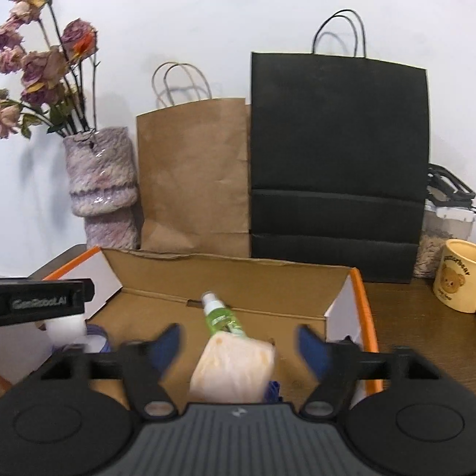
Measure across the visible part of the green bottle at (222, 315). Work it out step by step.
Real span ≈ 2.9 cm
Opposite edges: (206, 323), (231, 311)
Apparent span = √((231 - 206)² + (323 - 311)²) = 28 px
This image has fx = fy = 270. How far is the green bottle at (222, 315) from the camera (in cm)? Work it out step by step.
Depth = focal length · real span / apparent span = 270 · 2.9 / 28 = 28.0 cm
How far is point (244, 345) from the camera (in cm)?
11.8
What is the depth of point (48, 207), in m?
0.577
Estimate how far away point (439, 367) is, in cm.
21.3
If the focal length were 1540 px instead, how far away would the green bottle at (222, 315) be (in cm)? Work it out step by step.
Depth = focal length · real span / apparent span = 1540 · 2.9 / 28 = 159.5 cm
